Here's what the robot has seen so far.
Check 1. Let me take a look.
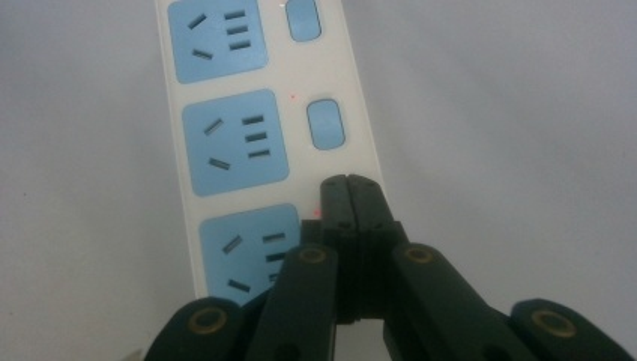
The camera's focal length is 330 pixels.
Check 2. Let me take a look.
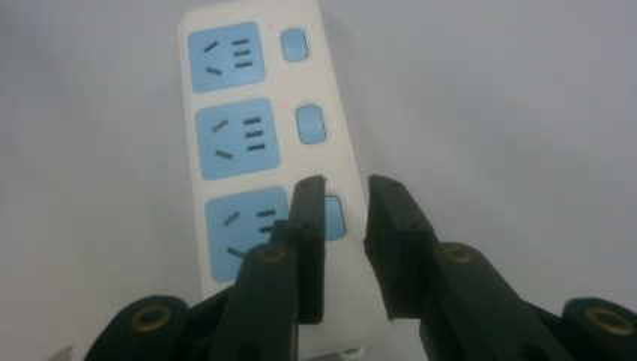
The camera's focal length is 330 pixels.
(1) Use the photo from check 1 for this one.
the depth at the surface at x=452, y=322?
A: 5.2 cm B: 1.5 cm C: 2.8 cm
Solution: A
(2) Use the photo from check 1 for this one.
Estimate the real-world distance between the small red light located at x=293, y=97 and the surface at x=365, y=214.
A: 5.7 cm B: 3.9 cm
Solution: A
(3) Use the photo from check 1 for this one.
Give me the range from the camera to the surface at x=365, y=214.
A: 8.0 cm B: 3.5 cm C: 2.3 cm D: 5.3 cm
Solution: A
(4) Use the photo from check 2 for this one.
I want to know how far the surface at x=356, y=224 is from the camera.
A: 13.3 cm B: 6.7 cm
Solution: A
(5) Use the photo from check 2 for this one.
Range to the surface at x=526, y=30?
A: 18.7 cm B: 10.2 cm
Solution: A
